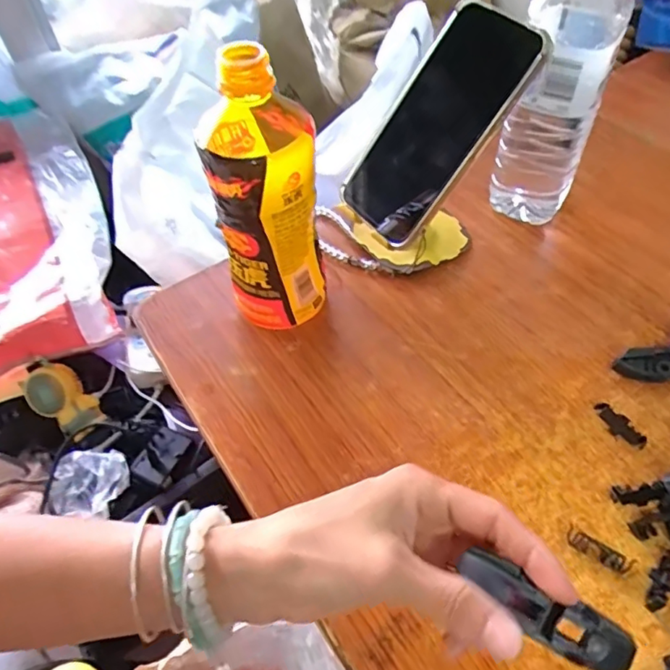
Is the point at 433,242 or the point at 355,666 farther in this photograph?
the point at 433,242

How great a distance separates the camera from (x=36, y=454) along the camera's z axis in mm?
730

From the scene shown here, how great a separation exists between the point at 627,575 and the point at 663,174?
379 millimetres

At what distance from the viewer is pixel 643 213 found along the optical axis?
482 millimetres

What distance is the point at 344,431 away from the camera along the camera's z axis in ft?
1.225

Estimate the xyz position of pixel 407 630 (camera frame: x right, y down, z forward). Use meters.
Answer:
(0.039, 0.157, 0.294)

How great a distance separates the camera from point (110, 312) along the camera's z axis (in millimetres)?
756

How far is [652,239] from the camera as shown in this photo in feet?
1.516

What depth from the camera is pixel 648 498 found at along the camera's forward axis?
1.058 ft

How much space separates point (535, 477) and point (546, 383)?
7.2 cm

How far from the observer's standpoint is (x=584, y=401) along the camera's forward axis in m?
0.371

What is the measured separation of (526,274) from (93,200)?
2.235ft

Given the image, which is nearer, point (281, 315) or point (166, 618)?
point (166, 618)

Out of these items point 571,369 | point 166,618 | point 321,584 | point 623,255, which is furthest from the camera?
point 623,255

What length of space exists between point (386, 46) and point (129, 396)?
0.581m

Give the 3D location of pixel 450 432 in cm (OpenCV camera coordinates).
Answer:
(7.6, 6.4, 36.4)

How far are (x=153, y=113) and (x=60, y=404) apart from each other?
0.401m

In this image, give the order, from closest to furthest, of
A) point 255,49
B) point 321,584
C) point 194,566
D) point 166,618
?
point 321,584
point 194,566
point 166,618
point 255,49

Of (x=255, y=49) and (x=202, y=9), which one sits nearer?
(x=255, y=49)

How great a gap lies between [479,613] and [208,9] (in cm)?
106.9

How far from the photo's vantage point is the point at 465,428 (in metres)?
0.365

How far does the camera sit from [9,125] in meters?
0.886

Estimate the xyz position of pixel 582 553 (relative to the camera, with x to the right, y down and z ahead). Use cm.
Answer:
(13.8, 12.3, 31.0)
